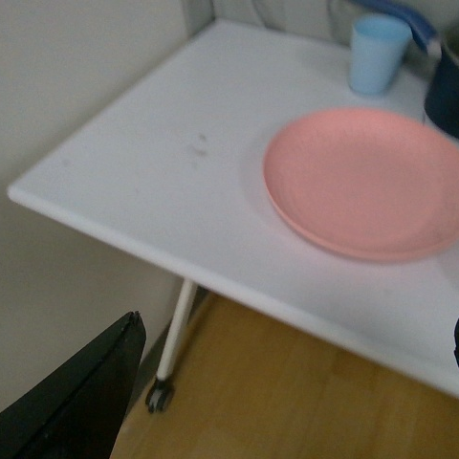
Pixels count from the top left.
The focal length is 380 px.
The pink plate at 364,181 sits 365 millimeters from the gripper's fingertips.
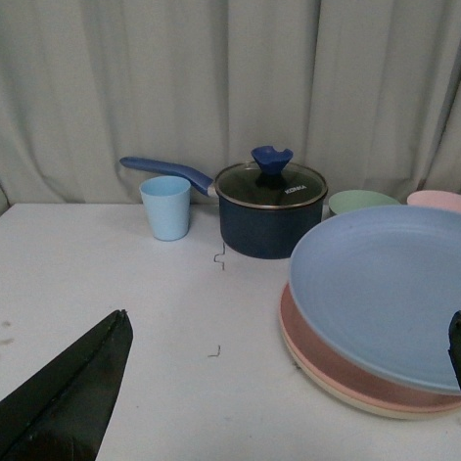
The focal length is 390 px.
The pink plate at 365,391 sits 294 millimeters from the gripper's fingertips.
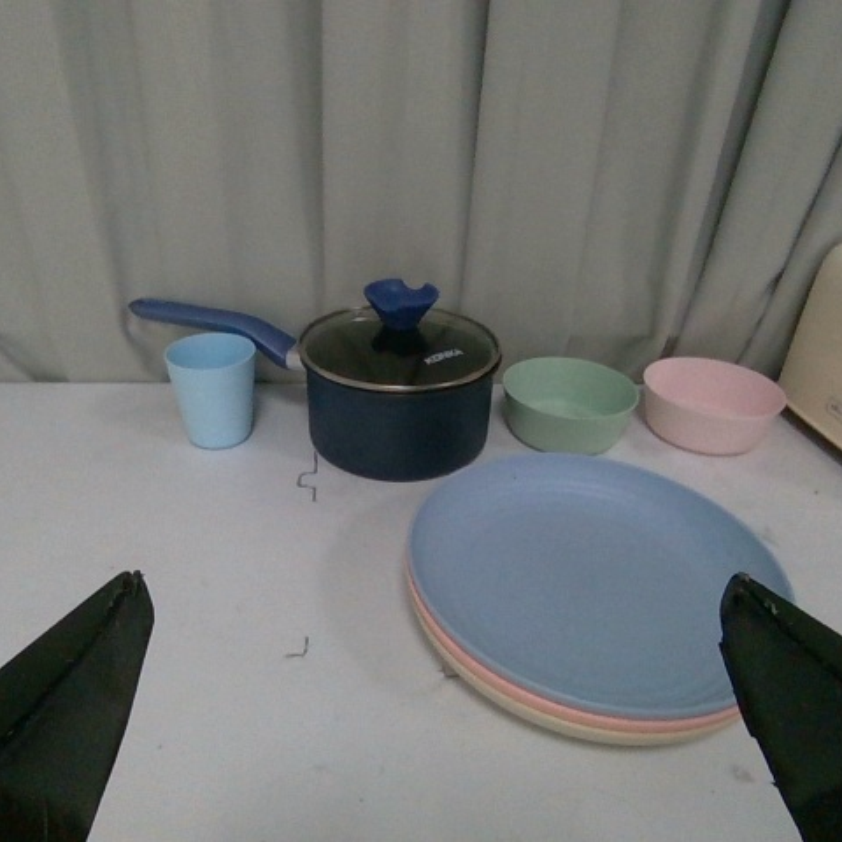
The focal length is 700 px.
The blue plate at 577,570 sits 395 millimeters from the gripper's fingertips.
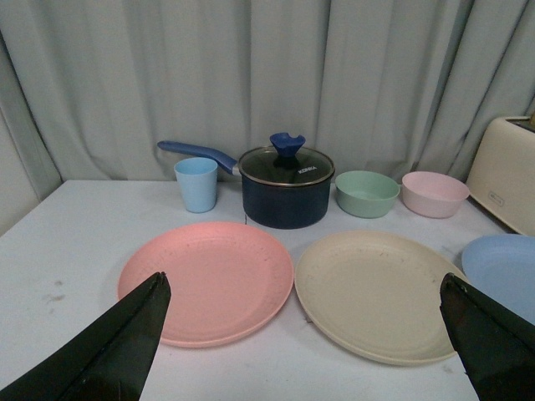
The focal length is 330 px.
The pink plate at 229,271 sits 396 millimeters from the gripper's fingertips.
